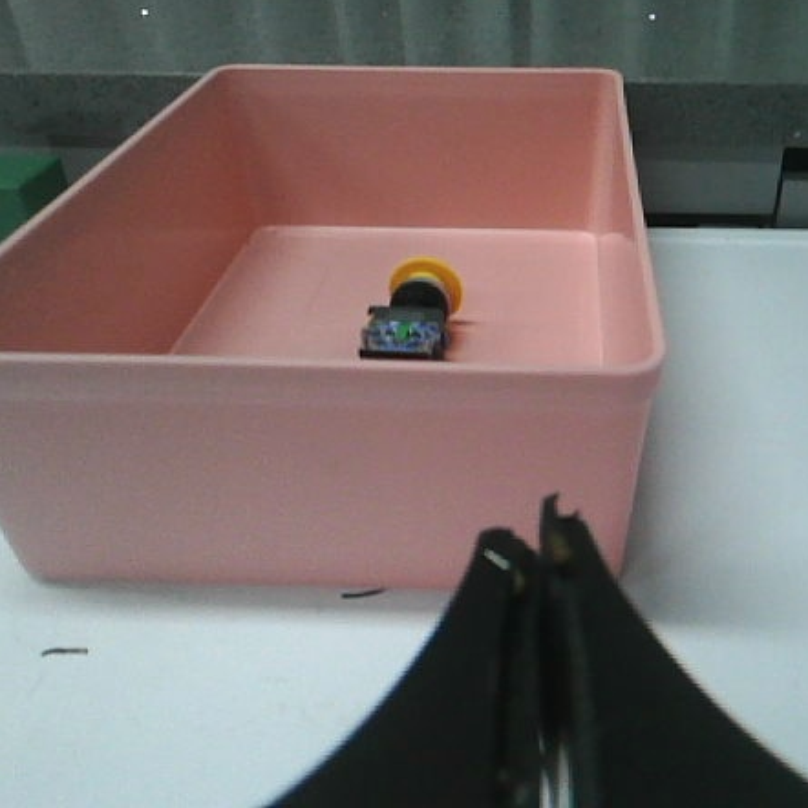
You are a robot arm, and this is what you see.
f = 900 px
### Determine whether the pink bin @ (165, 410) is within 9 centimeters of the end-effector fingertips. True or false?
false

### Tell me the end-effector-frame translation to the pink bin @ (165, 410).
11.3 centimeters left, 4.5 centimeters down, 15.5 centimeters forward

